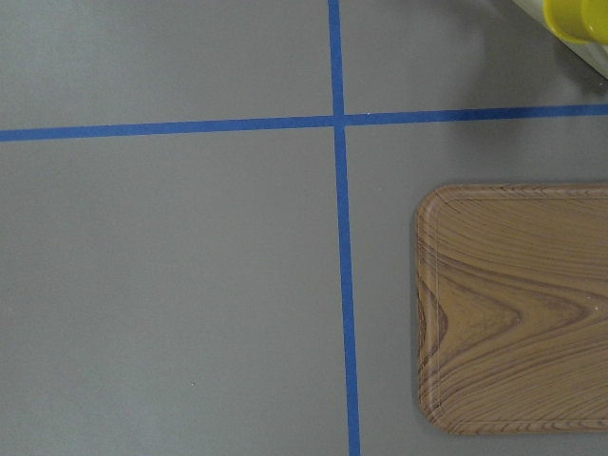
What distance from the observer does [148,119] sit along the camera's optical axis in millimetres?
400

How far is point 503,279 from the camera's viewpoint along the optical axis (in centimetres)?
38.3

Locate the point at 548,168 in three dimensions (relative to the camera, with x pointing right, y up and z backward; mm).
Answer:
(222, 56, -399)

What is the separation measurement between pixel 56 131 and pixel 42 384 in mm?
230

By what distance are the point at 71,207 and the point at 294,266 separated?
20.9cm

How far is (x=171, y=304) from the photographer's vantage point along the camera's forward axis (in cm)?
40.0

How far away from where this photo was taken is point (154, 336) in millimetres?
400

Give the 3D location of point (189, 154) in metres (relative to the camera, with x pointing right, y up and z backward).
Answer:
(-0.104, 0.068, -0.400)

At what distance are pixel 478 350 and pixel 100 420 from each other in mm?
344

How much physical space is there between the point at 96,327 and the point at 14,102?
218mm

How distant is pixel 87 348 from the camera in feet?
1.31

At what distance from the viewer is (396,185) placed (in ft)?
1.31

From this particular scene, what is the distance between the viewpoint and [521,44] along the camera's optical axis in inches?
15.74

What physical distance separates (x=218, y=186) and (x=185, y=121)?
6.7 cm

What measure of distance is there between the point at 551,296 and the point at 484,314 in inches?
2.36

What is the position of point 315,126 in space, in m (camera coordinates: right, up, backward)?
(0.011, 0.093, -0.400)

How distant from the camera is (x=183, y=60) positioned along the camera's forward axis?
0.40 m

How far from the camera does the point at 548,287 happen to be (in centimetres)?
38.2
